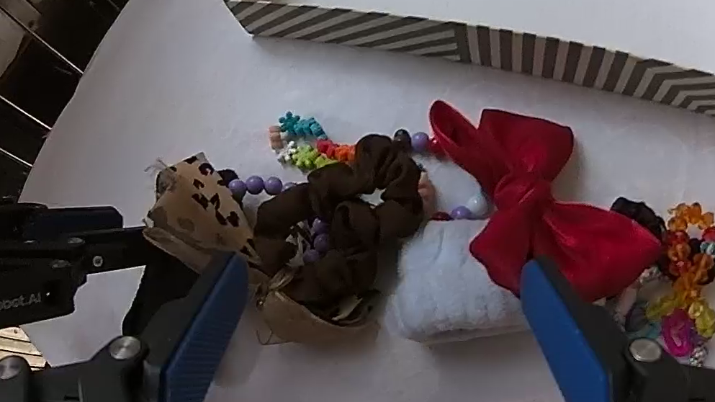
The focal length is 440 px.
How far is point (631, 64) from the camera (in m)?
0.18
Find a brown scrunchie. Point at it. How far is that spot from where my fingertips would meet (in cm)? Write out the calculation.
Where the fingertips would meet: at (382, 263), depth ≈ 12.9 cm
Brown scrunchie: at (361, 229), depth ≈ 17.4 cm
Ahead = object depth - fingertip depth = 17.4 - 12.9 = 4.5 cm
Right of the fingertips ≈ -0.8 cm
Down from the fingertips ≈ -0.1 cm
Total distance = sqrt(ahead^2 + right^2 + down^2) = sqrt(4.5^2 + (-0.8)^2 + (-0.1)^2) = 4.6 cm
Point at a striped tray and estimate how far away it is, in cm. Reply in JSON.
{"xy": [549, 57], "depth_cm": 19.8}
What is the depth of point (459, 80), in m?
0.23
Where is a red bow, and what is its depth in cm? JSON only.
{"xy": [513, 154], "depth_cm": 17.4}
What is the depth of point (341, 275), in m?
0.18
